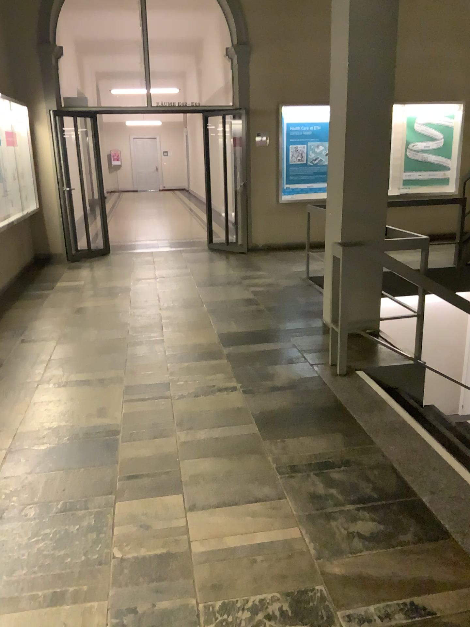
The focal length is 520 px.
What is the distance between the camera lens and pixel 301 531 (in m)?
2.12

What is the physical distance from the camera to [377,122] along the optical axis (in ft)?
13.1

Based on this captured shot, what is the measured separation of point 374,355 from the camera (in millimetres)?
3957

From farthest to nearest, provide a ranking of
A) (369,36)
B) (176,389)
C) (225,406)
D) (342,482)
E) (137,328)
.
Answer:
(137,328), (369,36), (176,389), (225,406), (342,482)

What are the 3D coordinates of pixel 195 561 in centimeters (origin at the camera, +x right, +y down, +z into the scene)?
(-14, 96, 198)

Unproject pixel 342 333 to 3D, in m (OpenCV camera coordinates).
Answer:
(0.82, 0.20, 3.95)

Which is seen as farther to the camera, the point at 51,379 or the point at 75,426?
the point at 51,379

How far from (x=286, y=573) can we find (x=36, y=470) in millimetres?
1361

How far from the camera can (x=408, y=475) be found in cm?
247

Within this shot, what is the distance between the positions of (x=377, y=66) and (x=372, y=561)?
11.1ft

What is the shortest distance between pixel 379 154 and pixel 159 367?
235 centimetres

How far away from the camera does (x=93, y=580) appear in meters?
1.90

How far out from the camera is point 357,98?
154 inches

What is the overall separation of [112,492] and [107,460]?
10.8 inches

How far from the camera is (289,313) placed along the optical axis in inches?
194

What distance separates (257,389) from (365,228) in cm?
161

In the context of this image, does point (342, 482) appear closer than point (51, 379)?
Yes

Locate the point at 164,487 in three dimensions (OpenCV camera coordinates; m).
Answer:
(-0.33, 0.84, 2.44)

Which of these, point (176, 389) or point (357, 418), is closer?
point (357, 418)

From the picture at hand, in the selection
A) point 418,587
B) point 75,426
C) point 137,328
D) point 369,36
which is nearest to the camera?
point 418,587

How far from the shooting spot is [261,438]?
284 centimetres

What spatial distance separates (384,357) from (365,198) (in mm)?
1260

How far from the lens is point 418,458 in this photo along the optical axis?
2613mm
